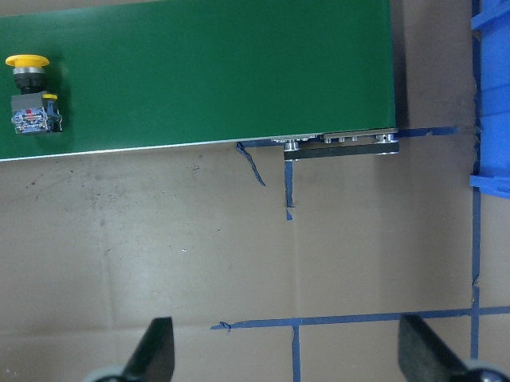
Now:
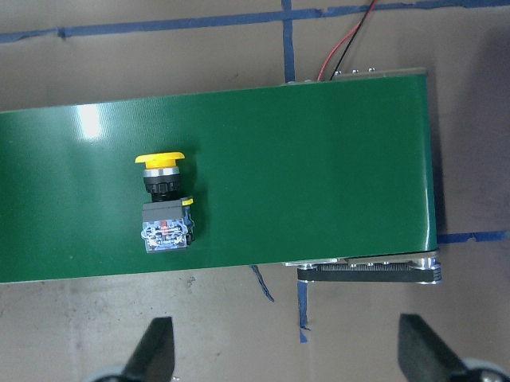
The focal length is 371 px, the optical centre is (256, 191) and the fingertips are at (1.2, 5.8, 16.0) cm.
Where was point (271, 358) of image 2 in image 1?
[262, 233]
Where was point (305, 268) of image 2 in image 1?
[290, 150]
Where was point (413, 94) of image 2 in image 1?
out of view
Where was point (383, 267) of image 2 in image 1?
[352, 143]
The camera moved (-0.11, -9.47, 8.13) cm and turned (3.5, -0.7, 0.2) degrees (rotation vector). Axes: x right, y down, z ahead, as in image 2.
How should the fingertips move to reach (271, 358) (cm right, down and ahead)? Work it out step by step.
Same point in image 1: (262, 233)
Lens distortion: small
Without the rotation = (262, 233) rotated by (-3.5, 0.7, -0.2) degrees = (267, 256)
Parallax in y = 256 - 358 = -102 px
Pixels from centre = 256 - 191 = 65 px
Depth = (focal length × move down - pixels from centre × move ahead) / parallax = (371 × (-9.47) - 65 × 8.13) / (-102) = (-3513.37 - 528.45) / (-102) = -4041.82 / (-102) = 39.6 cm
Right of the camera = (x - centre x) × depth / focal length = (271 - 256) × 39.6 / 371 = 1.6 cm
Down from the camera = (y - centre y) × depth / focal length = (358 - 191) × 39.6 / 371 = 17.8 cm
From the fingertips = (right, down, depth) - fingertips = (1.6, 17.8, 39.6) - (1.2, 5.8, 16.0) = (0.4, 12.0, 23.6) cm
Between the fingers? no
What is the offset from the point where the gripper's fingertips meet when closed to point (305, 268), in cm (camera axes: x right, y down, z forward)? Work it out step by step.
Same point in image 1: (290, 150)
Lens distortion: small
Without the rotation = (290, 150) rotated by (-3.5, 0.7, -0.2) degrees = (294, 173)
Parallax in y = 173 - 268 = -95 px
Pixels from centre = 173 - 191 = -18 px
Depth = (focal length × move down - pixels from centre × move ahead) / parallax = (371 × (-9.47) - (-18) × 8.13) / (-95) = (-3513.37 - (-146.34)) / (-95) = -3367.03 / (-95) = 35.4 cm
Right of the camera = (x - centre x) × depth / focal length = (305 - 256) × 35.4 / 371 = 4.7 cm
Down from the camera = (y - centre y) × depth / focal length = (268 - 191) × 35.4 / 371 = 7.3 cm
From the fingertips = (right, down, depth) - fingertips = (4.7, 7.3, 35.4) - (1.2, 5.8, 16.0) = (3.5, 1.5, 19.4) cm
Between the fingers? no
